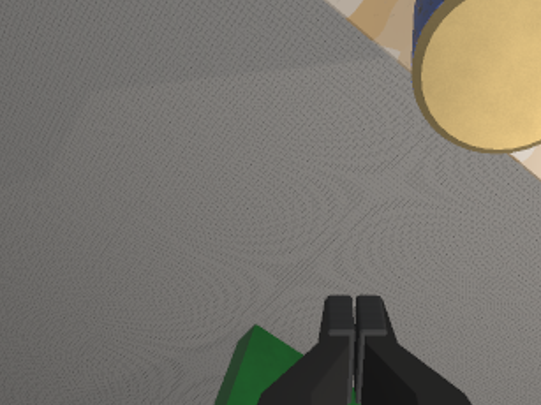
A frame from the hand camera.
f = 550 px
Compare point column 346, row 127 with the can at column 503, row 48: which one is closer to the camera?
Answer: The can at column 503, row 48
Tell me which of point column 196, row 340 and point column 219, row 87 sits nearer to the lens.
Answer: Point column 219, row 87
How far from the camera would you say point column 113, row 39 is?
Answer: 1093 millimetres
